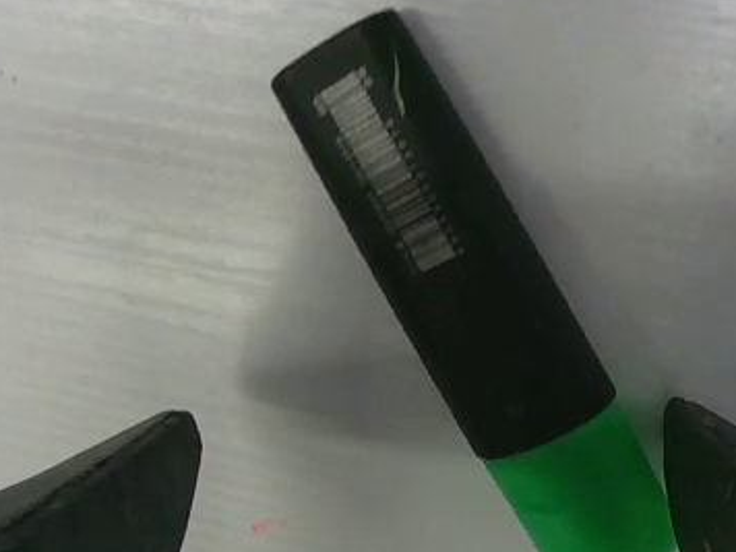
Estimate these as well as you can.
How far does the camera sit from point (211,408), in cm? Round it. Approximately 17 centimetres.
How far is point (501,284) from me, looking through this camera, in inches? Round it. It's roughly 5 inches from the lens.
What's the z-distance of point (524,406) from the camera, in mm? About 131 millimetres from the camera.
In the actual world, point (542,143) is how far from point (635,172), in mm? They're about 16 millimetres apart.
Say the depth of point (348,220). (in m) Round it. Roughly 0.13 metres from the viewpoint.
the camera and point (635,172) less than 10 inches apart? yes
